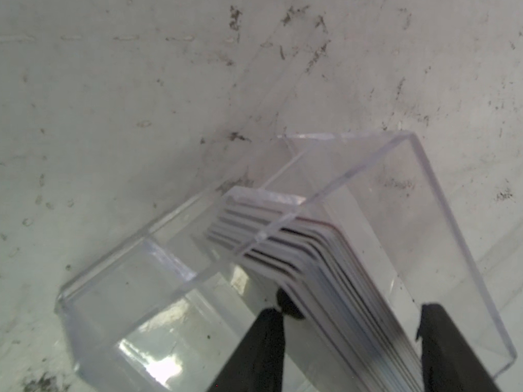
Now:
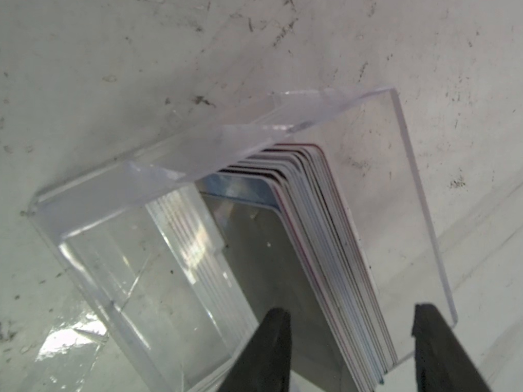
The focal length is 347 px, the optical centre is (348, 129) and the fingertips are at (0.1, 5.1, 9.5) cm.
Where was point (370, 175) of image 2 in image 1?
[414, 194]
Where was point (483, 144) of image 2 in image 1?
out of view
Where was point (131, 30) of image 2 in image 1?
[161, 71]
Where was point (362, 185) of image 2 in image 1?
[406, 205]
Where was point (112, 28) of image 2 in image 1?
[143, 72]
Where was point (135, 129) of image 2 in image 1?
[173, 173]
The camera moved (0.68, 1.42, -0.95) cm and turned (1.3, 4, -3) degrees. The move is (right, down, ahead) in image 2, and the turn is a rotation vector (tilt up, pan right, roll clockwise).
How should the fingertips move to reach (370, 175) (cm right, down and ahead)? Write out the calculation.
Match in image 1: (414, 194)
Lens distortion: small
Without the rotation = (414, 194) rotated by (-1.3, -4, 3) degrees = (386, 204)
Disparity in y = 204 - 175 = 29 px
Pixels from centre = 204 - 129 = 75 px
Depth = (focal length * move down - pixels from centre * move ahead) / disparity = (347 * 1.42 - 75 * (-0.95)) / 29 = (492.74 - (-71.25)) / 29 = 563.99 / 29 = 19.4 cm
Right of the camera: about 1.2 cm
Down from the camera: about 2.4 cm
From the fingertips = (right, down, depth) - fingertips = (1.2, 2.4, 19.4) - (0.1, 5.1, 9.5) = (1.1, -2.7, 9.9) cm
Would closing now pinch that exact spot? no
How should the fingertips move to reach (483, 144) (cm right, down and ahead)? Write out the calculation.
Match in image 1: out of view, so can't triangulate
Depth: about 23.3 cm
Right of the camera = (x - centre x) * depth / focal length = (483 - 348) * 23.3 / 347 = 9.1 cm
Down from the camera = (y - centre y) * depth / focal length = (144 - 129) * 23.3 / 347 = 1.0 cm
From the fingertips = (right, down, depth) - fingertips = (9.1, 1.0, 23.3) - (0.1, 5.1, 9.5) = (9.0, -4.1, 13.8) cm
Would closing now pinch that exact spot? no
